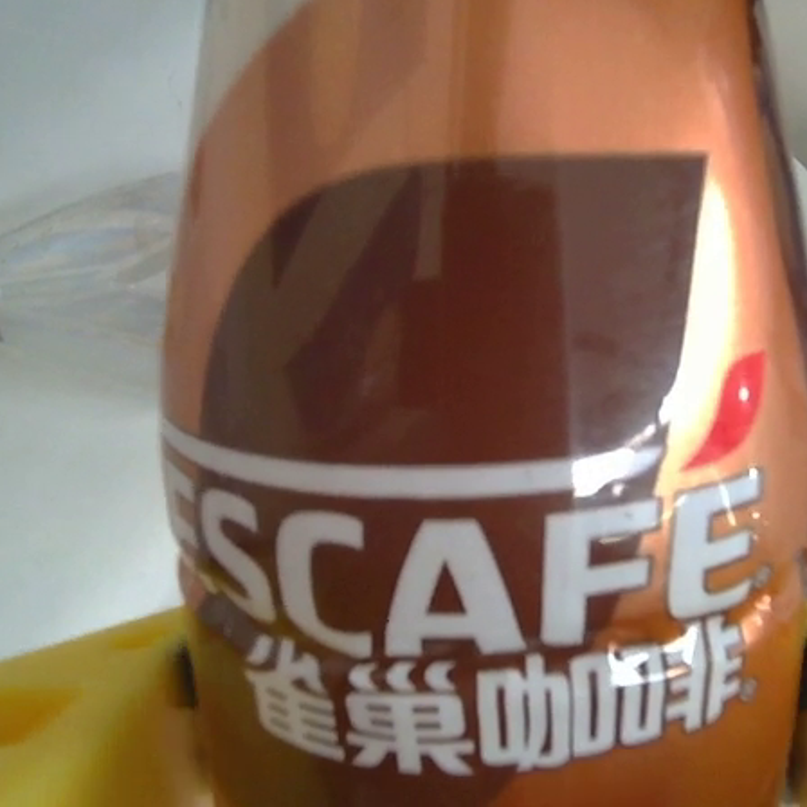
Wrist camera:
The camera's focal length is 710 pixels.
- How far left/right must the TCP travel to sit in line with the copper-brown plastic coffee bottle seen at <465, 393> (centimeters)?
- Left by 0.3 cm.
